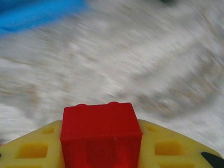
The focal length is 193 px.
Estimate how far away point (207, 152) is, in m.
0.06
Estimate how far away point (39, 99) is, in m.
0.28
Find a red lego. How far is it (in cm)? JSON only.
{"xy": [100, 135], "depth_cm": 6.9}
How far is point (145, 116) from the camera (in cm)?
24.9
